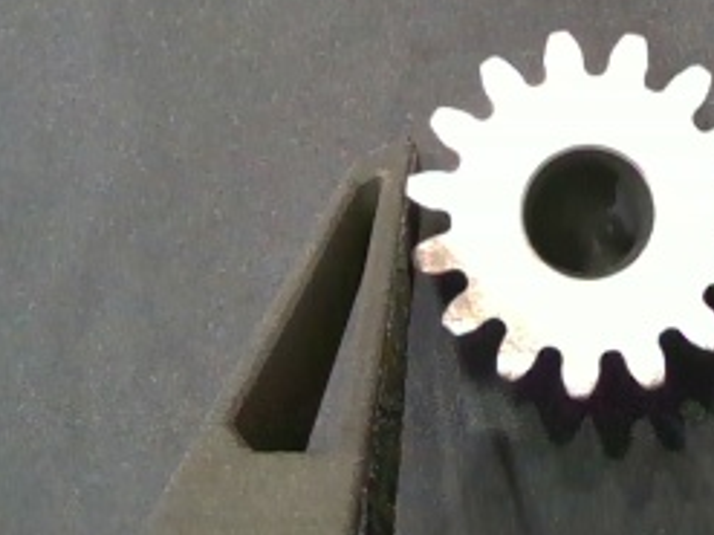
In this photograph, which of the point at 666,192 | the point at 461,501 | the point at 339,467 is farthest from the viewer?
the point at 461,501

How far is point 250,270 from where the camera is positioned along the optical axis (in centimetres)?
13.9

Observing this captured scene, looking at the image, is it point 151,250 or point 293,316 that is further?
point 151,250

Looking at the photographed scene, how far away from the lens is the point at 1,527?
150 mm

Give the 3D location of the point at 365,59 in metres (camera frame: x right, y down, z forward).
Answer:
(0.002, -0.030, 0.134)

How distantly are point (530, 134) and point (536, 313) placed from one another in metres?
0.021

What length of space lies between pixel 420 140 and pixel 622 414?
0.048 metres

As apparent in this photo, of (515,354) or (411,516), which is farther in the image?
(411,516)

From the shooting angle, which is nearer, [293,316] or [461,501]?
[293,316]

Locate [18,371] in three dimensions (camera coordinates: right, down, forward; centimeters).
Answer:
(-4.9, 1.5, 14.8)

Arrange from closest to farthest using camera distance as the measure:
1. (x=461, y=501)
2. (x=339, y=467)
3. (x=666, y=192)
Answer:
(x=339, y=467), (x=666, y=192), (x=461, y=501)

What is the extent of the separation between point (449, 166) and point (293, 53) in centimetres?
2.8

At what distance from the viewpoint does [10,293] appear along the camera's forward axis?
0.148 meters

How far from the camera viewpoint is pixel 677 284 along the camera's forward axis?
0.105 metres

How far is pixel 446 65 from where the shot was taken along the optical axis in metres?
0.131

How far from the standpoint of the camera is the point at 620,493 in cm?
12.8

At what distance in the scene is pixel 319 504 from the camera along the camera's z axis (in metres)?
0.075

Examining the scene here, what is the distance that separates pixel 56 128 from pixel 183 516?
8.6cm

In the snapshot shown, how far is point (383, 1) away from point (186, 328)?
5.5 centimetres

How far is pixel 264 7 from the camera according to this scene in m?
0.137

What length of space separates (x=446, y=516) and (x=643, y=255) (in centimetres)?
5.0

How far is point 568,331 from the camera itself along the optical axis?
10.7 cm

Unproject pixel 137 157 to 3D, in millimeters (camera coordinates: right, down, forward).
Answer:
(-31, -16, 143)
